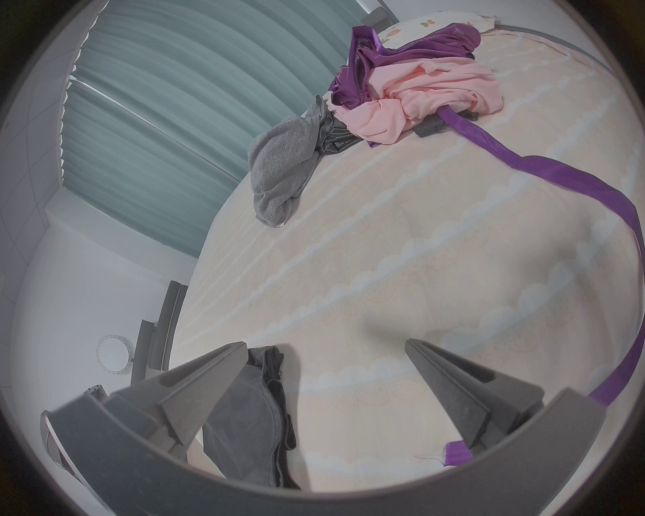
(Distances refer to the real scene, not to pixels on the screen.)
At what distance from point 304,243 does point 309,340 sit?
0.13m

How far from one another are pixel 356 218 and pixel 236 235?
461 mm

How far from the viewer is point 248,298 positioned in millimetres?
298

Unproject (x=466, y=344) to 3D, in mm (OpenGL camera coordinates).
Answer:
(90, -53, -83)

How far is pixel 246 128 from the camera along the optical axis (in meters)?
1.11

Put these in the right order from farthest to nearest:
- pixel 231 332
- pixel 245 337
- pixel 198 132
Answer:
pixel 198 132 > pixel 231 332 > pixel 245 337

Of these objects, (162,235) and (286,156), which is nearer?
(286,156)

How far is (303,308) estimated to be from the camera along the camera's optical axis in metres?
0.20

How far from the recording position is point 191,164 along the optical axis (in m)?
1.24

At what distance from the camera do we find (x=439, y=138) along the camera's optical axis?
153 millimetres

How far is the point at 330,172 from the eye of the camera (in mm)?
283

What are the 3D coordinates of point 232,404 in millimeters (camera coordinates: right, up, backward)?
(-126, -205, -183)

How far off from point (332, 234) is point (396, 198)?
0.281 ft

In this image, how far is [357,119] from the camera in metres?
0.21

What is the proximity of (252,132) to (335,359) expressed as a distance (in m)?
1.60

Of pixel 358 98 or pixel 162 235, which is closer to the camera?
pixel 358 98

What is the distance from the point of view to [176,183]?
135.9 centimetres

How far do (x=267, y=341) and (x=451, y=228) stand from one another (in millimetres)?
241

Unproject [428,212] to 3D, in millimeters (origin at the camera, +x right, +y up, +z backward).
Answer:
(93, 41, -137)

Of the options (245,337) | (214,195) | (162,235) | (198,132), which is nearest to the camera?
(245,337)

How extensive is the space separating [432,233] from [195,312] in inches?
30.46

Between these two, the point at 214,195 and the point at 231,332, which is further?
the point at 214,195

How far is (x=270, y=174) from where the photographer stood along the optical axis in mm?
293
